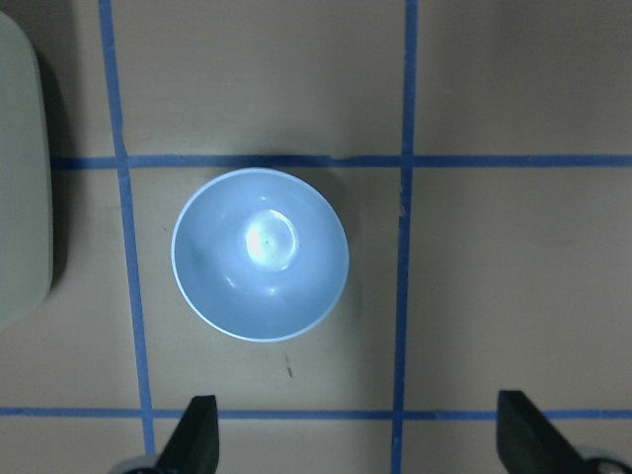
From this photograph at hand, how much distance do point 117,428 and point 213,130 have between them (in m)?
0.303

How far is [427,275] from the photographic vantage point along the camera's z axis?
1.338ft

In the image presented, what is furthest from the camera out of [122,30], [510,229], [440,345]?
[440,345]

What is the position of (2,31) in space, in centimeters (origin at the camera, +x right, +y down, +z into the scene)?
(-23.4, -15.1, 33.3)

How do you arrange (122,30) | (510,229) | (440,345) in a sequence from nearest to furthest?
(122,30)
(510,229)
(440,345)

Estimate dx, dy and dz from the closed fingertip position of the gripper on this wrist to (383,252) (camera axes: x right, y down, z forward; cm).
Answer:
(4.4, -4.4, 24.4)

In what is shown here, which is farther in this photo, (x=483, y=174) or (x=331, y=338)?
(x=331, y=338)

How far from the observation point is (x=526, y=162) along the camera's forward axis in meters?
0.383

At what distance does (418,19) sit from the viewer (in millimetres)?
359

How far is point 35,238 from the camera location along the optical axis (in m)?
0.363

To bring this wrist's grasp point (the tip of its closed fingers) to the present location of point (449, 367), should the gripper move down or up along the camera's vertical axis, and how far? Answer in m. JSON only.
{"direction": "down", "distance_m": 0.065}

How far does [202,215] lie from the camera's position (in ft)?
1.184

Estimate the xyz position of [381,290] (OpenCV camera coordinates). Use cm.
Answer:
(5.5, 4.9, 41.2)

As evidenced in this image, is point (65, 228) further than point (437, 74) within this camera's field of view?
Yes

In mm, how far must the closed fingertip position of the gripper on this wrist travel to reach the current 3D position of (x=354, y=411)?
301

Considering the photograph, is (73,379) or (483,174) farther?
(73,379)

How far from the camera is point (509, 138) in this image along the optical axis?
0.379m

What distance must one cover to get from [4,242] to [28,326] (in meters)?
0.123

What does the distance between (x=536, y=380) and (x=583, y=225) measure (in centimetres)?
15.2

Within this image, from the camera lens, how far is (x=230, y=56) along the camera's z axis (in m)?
0.366

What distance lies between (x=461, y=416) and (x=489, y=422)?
0.028 metres

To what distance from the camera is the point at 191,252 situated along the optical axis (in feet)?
1.198

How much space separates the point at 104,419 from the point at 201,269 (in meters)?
0.200

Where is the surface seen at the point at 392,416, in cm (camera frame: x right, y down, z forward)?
(7.0, 17.4, 44.1)

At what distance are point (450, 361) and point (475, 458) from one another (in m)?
0.110

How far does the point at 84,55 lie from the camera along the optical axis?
1.203ft

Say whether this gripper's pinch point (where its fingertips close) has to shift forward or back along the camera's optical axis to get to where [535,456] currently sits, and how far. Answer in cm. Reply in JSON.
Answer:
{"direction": "back", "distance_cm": 4.2}
